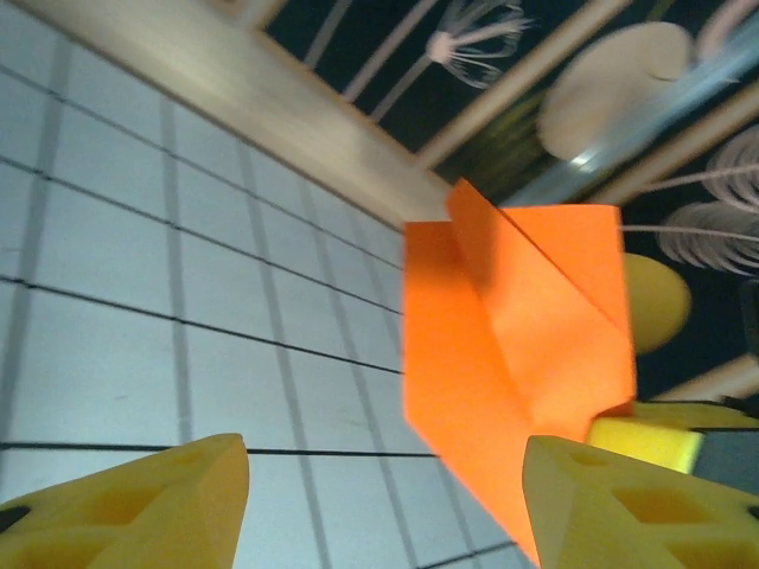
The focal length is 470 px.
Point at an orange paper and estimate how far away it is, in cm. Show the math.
Location: (517, 350)
Edges: (404, 372), (633, 372)
Apparent size = 633 - 404 = 229 px
Real size ≈ 9.7 cm
Depth = focal length × real size / apparent size = 470 × 9.7 / 229 = 19.9 cm
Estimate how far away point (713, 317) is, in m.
0.698
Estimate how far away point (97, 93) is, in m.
0.431
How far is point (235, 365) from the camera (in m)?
0.370
